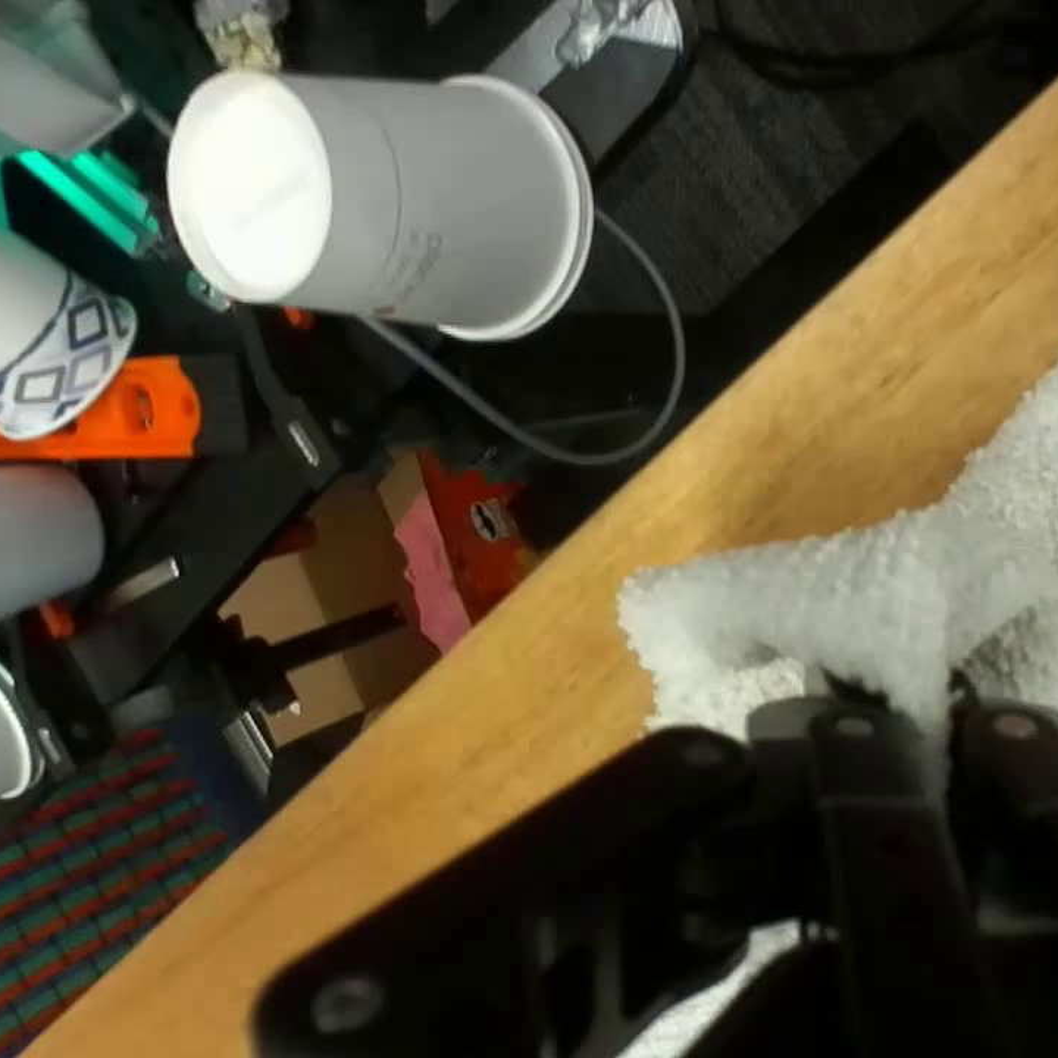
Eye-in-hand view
Width-wise, the white cup comes in at 2.7 inches.
Physically, the white cup is about 5.3 inches in length.
